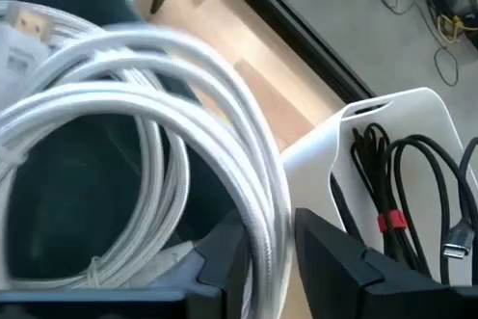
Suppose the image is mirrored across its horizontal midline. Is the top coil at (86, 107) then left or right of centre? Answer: left
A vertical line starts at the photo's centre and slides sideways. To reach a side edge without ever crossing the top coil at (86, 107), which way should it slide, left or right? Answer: right
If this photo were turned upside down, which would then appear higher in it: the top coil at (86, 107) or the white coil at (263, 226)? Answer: the white coil
